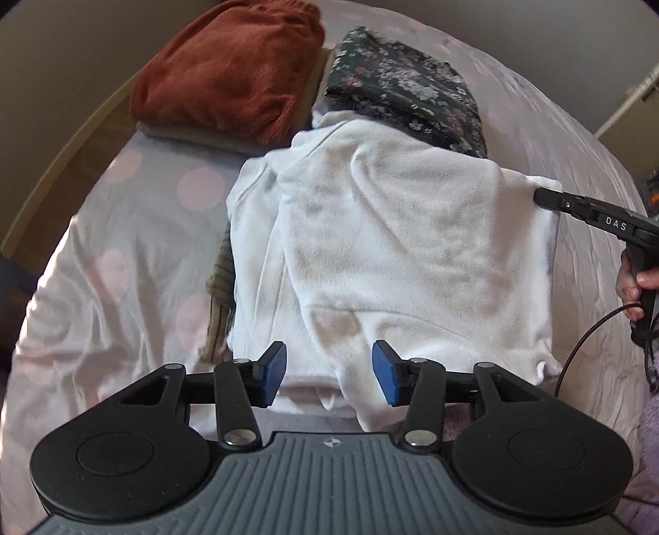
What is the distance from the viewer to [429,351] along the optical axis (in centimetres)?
20.7

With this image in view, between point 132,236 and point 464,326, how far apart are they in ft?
1.292

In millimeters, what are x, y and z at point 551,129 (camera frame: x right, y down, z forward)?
(724, -476, 729)

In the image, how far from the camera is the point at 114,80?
87.4 centimetres

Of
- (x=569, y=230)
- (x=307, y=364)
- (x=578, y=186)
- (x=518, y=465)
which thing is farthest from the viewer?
(x=578, y=186)

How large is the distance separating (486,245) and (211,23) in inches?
19.87

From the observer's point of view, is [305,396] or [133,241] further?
[133,241]

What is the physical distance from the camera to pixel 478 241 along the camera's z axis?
0.251 m

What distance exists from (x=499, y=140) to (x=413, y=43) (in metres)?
0.417

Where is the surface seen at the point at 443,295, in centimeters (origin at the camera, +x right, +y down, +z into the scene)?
(8.9, 1.7, 23.1)

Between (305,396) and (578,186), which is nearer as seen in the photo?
(305,396)

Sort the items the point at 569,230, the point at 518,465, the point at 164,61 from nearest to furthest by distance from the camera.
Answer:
the point at 518,465 < the point at 164,61 < the point at 569,230

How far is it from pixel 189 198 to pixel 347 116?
0.232 m

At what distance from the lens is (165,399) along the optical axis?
70 millimetres

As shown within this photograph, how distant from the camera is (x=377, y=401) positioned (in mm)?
197

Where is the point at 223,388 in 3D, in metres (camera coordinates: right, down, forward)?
(-0.032, 0.033, 0.082)

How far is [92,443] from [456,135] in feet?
1.356

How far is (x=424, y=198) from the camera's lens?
255 millimetres

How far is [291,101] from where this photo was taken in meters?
0.346

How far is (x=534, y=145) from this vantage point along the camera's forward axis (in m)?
0.640

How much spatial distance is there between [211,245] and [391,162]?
23.3 cm

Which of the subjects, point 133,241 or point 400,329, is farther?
point 133,241

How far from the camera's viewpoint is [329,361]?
0.197 m
